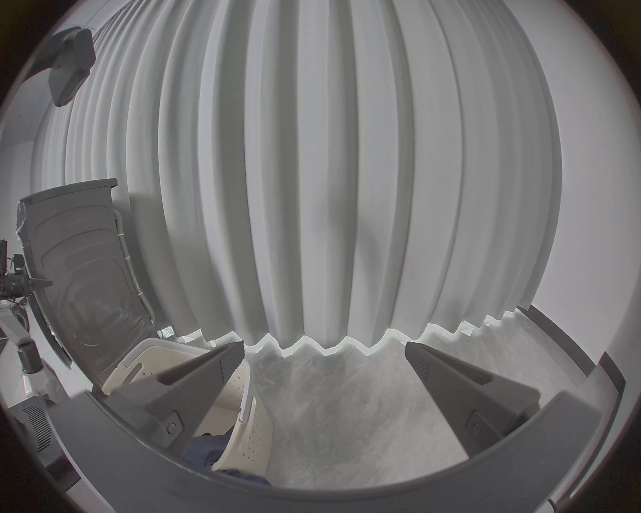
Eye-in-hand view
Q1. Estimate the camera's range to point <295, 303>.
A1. About 0.698 meters.

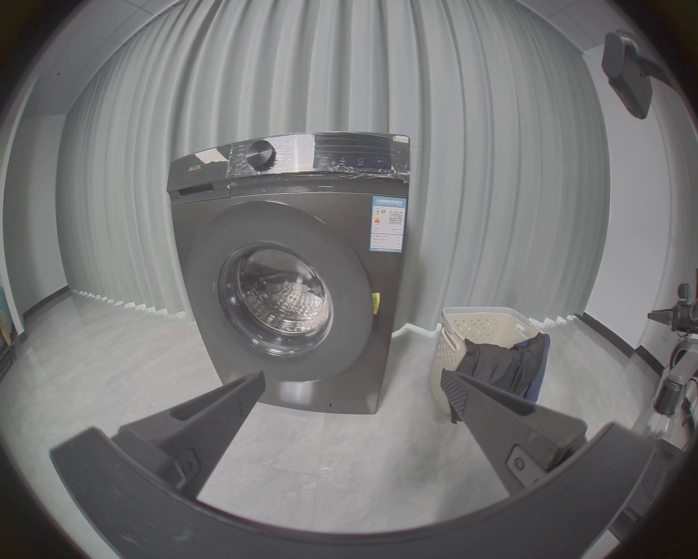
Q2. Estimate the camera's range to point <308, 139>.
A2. About 0.312 meters.

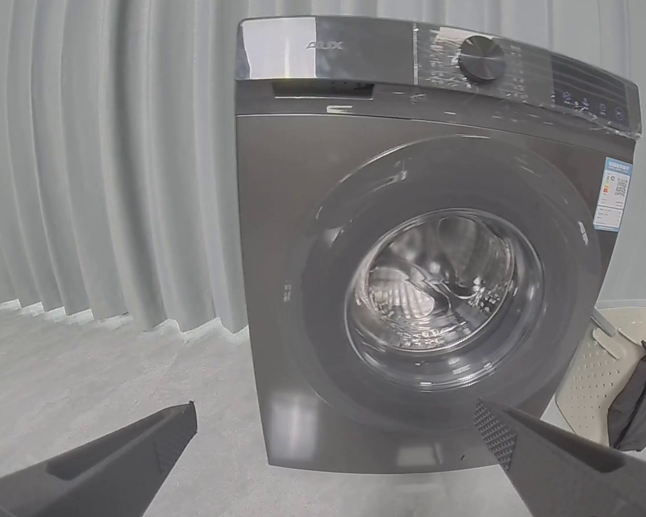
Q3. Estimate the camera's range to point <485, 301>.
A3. About 0.454 meters.

